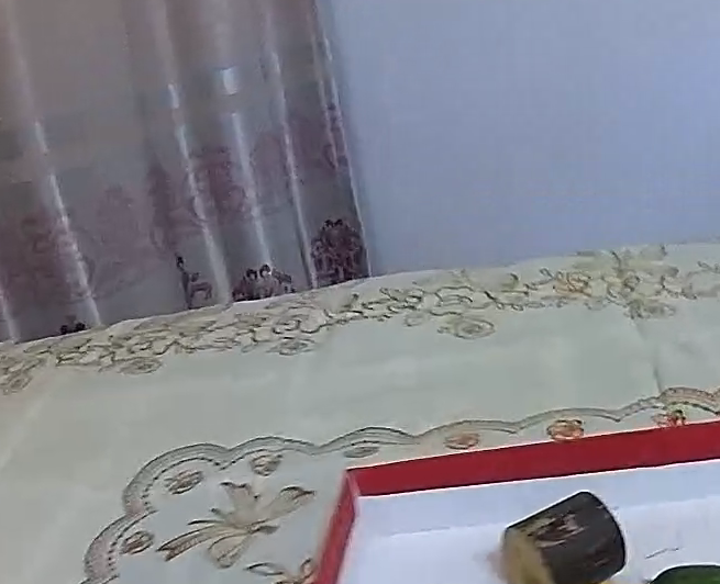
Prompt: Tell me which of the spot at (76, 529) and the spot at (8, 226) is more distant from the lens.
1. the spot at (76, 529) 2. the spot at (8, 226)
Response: 2

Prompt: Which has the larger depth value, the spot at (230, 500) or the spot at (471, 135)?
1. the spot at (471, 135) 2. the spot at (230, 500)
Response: 1

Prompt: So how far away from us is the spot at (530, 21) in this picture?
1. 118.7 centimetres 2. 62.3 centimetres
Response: 1

